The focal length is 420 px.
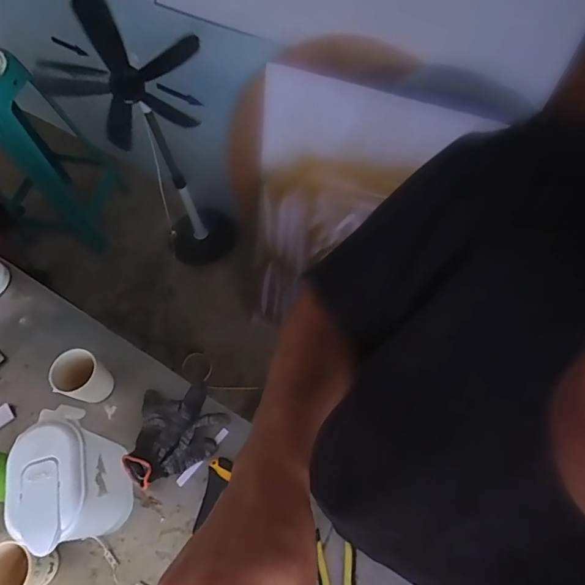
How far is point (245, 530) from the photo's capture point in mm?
215

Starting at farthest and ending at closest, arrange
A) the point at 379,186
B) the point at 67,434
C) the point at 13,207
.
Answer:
the point at 13,207 → the point at 379,186 → the point at 67,434

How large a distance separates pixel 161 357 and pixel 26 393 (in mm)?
948

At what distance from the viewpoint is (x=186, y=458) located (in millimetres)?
690

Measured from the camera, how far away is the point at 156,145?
1.462m

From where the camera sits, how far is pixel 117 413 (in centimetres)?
73.5

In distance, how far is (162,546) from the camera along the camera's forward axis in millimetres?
647

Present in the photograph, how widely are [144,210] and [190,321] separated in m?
0.519

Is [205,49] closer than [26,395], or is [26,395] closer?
[26,395]

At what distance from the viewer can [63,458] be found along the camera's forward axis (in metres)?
0.531

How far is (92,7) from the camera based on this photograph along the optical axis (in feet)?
3.187

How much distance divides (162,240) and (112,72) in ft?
2.736

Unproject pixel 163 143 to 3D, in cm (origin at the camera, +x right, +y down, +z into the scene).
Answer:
(-44.6, -51.3, 146.0)

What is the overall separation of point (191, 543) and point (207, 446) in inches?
19.57

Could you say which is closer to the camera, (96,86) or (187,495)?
(187,495)

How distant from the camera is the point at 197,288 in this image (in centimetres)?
182.6

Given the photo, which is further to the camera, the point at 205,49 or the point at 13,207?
the point at 13,207

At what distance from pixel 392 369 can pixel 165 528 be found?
1.795ft

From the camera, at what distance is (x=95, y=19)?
989mm

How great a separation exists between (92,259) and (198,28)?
98.3 centimetres

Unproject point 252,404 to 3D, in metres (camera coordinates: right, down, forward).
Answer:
(-0.141, 0.392, 1.489)

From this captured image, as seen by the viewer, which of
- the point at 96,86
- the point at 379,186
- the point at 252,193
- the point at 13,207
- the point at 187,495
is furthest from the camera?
the point at 13,207

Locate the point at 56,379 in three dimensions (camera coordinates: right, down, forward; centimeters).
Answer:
(-37.5, 13.9, 67.3)
